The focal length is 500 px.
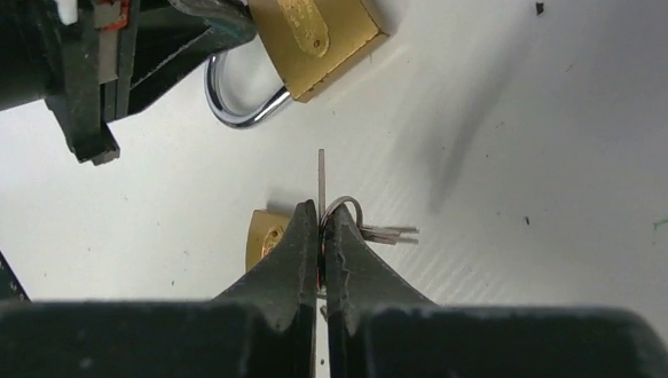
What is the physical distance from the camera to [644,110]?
157 mm

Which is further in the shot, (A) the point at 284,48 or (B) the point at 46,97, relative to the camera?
(A) the point at 284,48

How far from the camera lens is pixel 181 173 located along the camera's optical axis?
282 millimetres

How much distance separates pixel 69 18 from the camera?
12.6 cm

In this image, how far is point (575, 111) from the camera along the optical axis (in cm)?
16.8

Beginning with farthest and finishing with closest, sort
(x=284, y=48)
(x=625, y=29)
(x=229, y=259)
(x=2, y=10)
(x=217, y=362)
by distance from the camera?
(x=229, y=259), (x=284, y=48), (x=625, y=29), (x=2, y=10), (x=217, y=362)

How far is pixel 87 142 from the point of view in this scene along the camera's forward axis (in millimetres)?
181

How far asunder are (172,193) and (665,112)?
241 mm

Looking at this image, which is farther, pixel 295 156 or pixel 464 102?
pixel 295 156

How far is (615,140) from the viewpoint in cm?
16.2

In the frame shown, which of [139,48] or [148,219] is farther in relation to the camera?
[148,219]

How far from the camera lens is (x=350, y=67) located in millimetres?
211

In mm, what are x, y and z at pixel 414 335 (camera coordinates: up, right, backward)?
(-10, 5, -33)

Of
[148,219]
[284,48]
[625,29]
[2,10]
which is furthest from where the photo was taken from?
[148,219]

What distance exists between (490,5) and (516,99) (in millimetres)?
37

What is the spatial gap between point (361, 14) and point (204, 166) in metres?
0.126

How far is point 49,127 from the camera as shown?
363 millimetres

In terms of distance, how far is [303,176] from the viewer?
0.235m

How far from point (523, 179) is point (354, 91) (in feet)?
0.263

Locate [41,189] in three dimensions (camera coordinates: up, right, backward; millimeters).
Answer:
(0, -223, -374)

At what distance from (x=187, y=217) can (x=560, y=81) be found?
204 mm

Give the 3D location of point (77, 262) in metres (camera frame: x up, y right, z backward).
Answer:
(-0.052, -0.181, -0.350)
